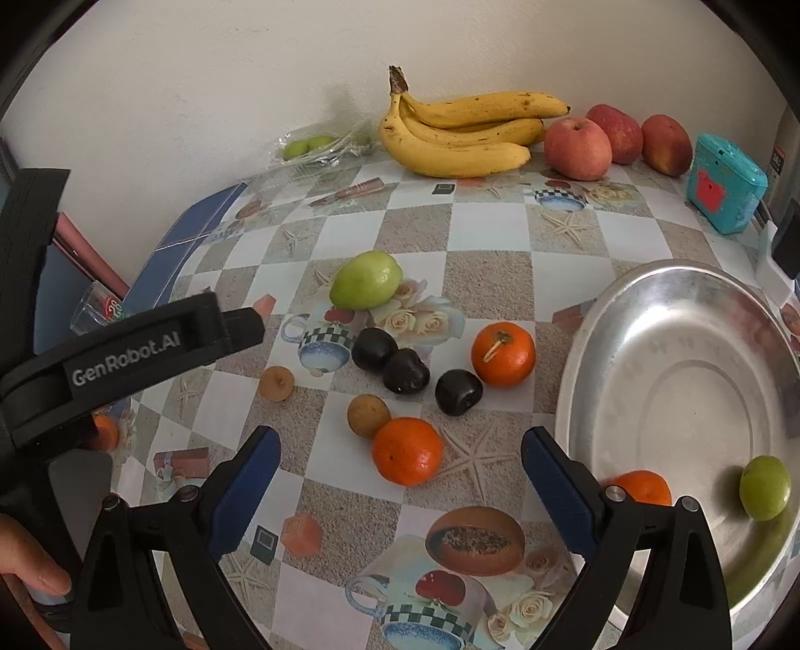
Query: For a 6 cm opening, is the green fruit located at (368, 280) narrow enough?
Result: yes
Query: The green fruit located at (368, 280) length? Measure in centimeters. Digits only.
Result: 5
Query: Now find how far the green fruit located at (368, 280) is from the orange located at (406, 448). Measure in centimeters. Digits only.
Result: 12
Query: Let's figure out how wide the orange located at (406, 448) is. Measure in centimeters. Digits only.
Result: 4
Query: Of the two, the green fruit located at (368, 280) and the orange located at (406, 448), which is closest to the camera?
Result: orange
Query: I want to know how far the small brown round fruit located at (368, 411) is from the camera. Measure in centimeters. Digits only.
Result: 17
